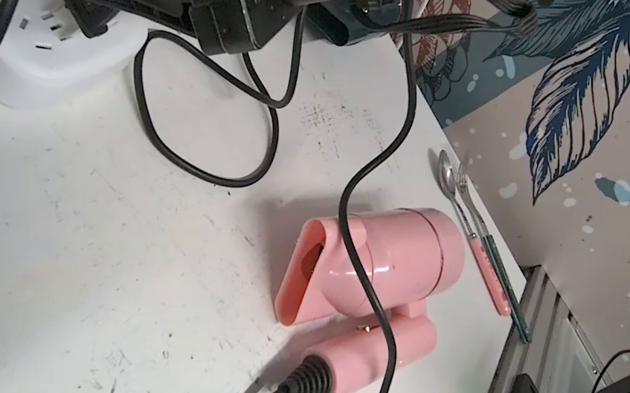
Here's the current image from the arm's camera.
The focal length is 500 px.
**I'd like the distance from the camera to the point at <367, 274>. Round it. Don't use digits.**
Thirty-two centimetres

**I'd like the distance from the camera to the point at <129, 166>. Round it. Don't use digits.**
Twenty-nine centimetres

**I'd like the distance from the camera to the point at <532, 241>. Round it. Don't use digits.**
Sixty-nine centimetres

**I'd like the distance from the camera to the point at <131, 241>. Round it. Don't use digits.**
Twenty-seven centimetres

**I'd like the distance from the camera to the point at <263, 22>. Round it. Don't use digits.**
Eighteen centimetres

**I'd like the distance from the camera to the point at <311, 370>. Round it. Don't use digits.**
Thirty centimetres

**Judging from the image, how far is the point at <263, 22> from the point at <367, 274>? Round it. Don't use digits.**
Eighteen centimetres

